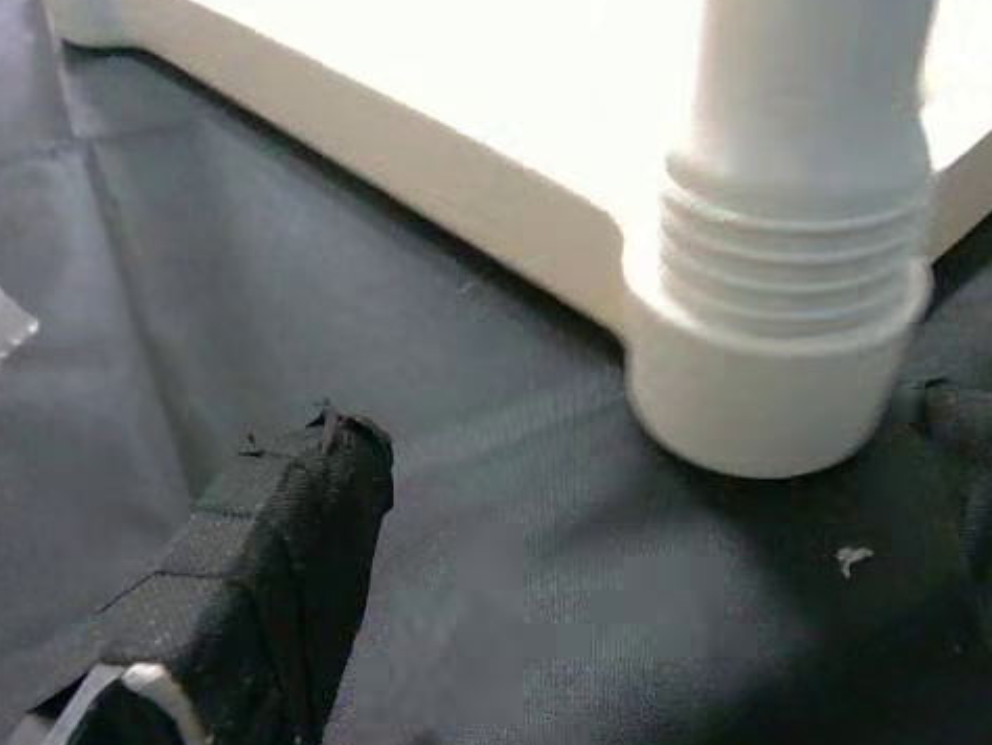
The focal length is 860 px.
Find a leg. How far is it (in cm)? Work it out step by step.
Pixel: (800, 243)
Endpoints: (685, 138), (929, 177)
Size in the image = √((929 - 685)² + (177 - 138)²) = 247 px
Physical size ≈ 3.7 cm
Distance from the camera = focal length × physical size / size in the image = 860 × 3.7 / 247 = 12.9 cm
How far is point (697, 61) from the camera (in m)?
0.123
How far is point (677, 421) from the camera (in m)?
0.161
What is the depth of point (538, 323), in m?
0.197
